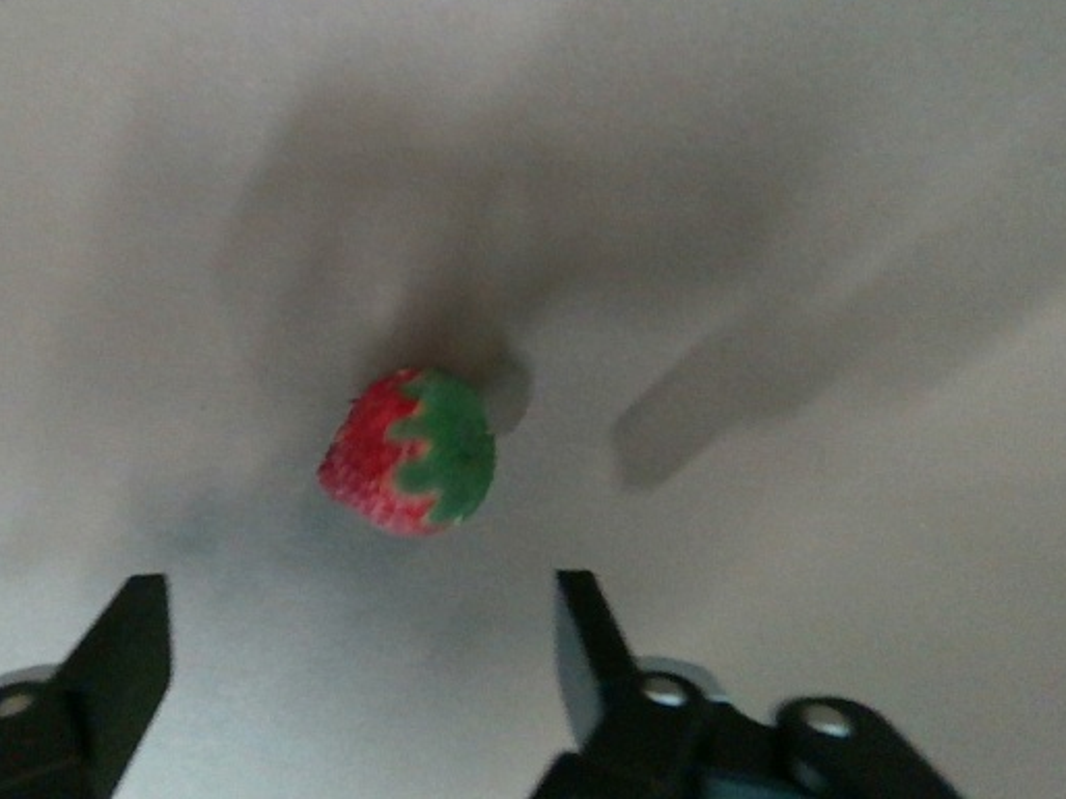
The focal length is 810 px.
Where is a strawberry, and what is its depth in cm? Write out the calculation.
Pixel: (407, 461)
Opposite edges: (378, 526), (456, 379)
Size in pixels = √((456 − 378)² + (526 − 379)²) = 166 px
Physical size ≈ 3.0 cm
Distance from the camera = focal length × physical size / size in pixels = 810 × 3.0 / 166 = 14.6 cm
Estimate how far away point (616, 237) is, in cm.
14.4
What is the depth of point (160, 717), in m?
0.22
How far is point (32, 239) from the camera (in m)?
0.16
